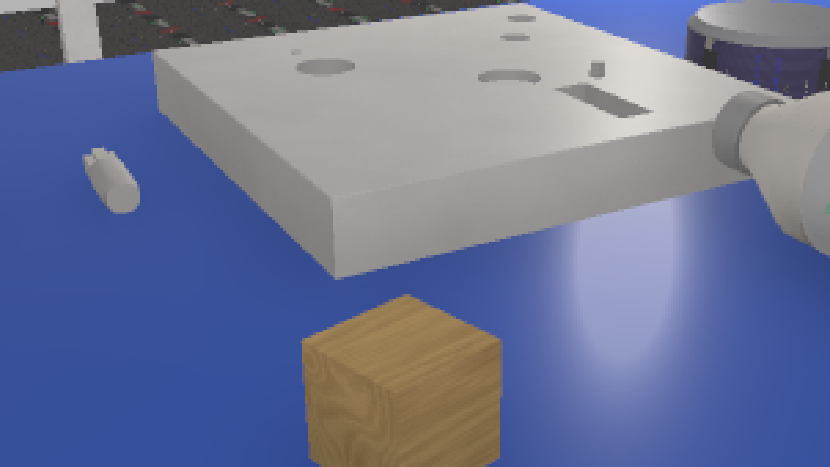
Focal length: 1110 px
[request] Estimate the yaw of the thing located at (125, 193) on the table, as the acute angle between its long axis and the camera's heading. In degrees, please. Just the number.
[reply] 25
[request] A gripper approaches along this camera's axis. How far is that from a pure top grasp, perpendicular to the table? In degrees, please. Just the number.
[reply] 66
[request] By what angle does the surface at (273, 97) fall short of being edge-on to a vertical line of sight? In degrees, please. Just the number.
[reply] 90
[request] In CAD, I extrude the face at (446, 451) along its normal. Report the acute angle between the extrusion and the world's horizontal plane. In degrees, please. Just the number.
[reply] 0
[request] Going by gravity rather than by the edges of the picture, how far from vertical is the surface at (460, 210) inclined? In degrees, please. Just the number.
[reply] 0
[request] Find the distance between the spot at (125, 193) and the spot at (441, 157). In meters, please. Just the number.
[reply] 0.12
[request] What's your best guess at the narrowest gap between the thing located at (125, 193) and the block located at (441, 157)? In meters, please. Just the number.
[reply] 0.04
